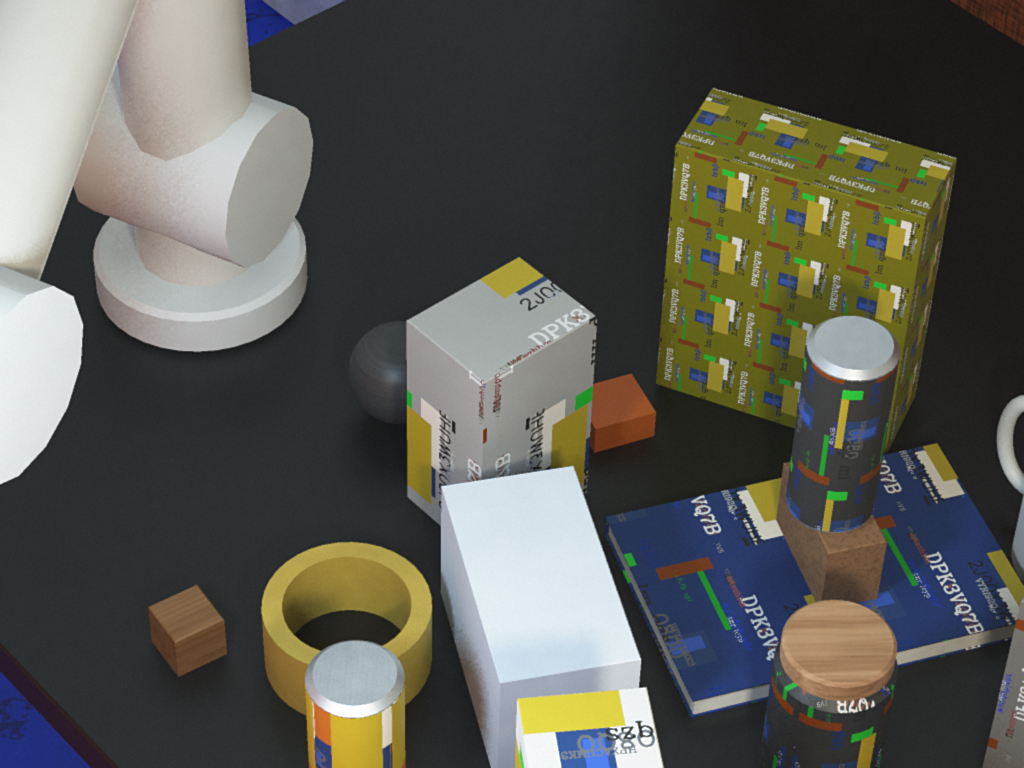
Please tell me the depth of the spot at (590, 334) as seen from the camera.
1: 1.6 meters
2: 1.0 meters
1: 1.6 meters
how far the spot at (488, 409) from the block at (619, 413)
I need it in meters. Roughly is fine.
0.2 meters
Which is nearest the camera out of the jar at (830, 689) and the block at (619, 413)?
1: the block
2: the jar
2: the jar
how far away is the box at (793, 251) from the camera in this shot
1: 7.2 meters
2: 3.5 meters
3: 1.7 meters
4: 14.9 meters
3: 1.7 meters
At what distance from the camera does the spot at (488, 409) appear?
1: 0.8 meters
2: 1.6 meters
2: 1.6 meters
